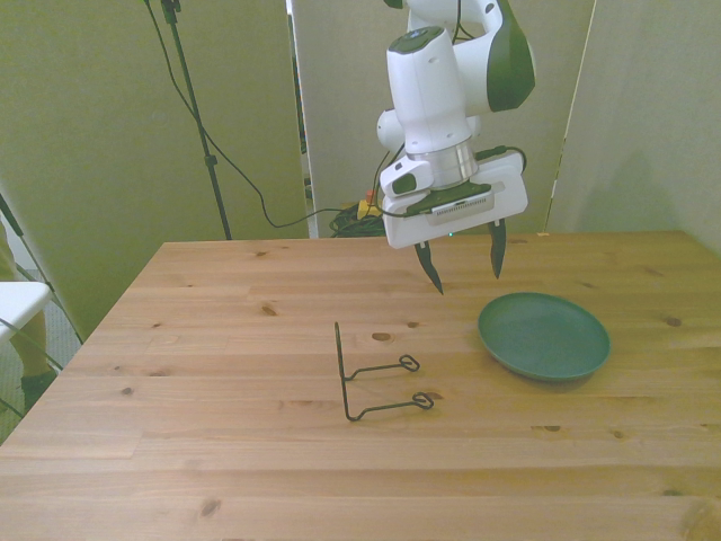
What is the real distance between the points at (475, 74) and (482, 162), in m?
0.11
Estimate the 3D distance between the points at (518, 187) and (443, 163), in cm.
11.9
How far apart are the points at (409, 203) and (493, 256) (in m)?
0.15
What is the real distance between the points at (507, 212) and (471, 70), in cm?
19.0
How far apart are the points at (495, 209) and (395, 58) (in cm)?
23.5
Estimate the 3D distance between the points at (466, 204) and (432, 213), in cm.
4.8
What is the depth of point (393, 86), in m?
0.52
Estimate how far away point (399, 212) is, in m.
0.60
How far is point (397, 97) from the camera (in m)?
0.53
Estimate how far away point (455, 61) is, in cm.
51.2
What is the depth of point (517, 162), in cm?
58.5
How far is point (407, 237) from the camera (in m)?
0.62
